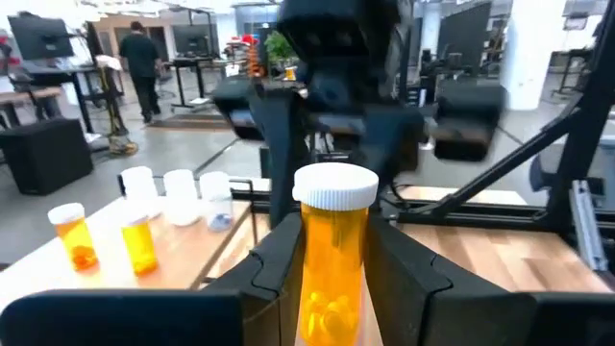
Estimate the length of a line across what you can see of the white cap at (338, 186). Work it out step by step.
Actual size ≈ 2.6 cm
Endpoints: (294, 183), (376, 189)
Size in pixels = √((376 − 294)² + (189 − 183)²) = 82 px
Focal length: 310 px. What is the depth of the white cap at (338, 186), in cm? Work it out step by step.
Depth = focal length × actual size / size in pixels = 310 × 2.6 / 82 = 9.8 cm
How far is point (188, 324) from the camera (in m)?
0.035
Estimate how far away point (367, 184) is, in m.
0.096
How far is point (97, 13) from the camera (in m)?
4.268
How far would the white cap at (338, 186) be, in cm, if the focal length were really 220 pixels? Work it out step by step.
Depth = focal length × actual size / size in pixels = 220 × 2.6 / 82 = 7.0 cm
